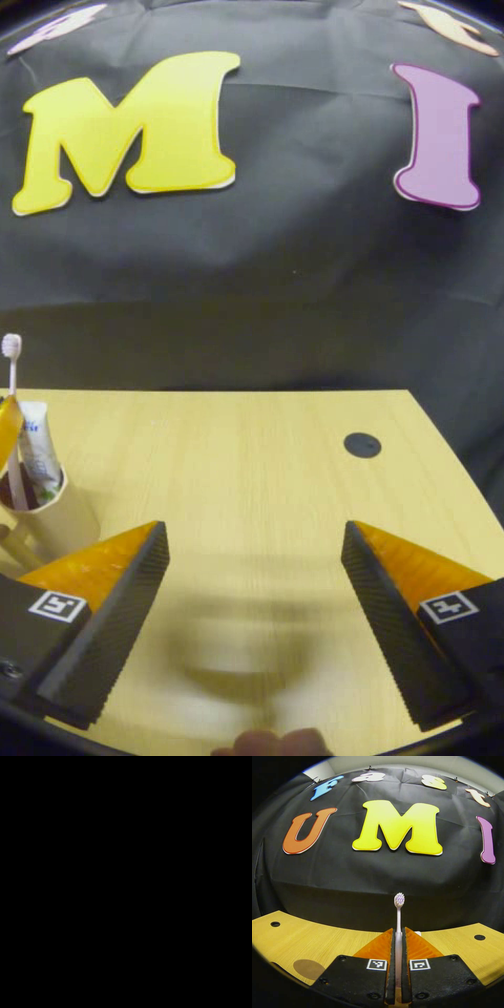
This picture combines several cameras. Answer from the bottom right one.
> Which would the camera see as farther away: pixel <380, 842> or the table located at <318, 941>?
pixel <380, 842>
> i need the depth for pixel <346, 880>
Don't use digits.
forty centimetres
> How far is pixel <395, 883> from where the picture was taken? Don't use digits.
thirty-nine centimetres
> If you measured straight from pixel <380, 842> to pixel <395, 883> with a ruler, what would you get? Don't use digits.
nineteen centimetres
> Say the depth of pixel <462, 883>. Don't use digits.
thirty-seven centimetres
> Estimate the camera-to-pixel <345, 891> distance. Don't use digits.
forty centimetres
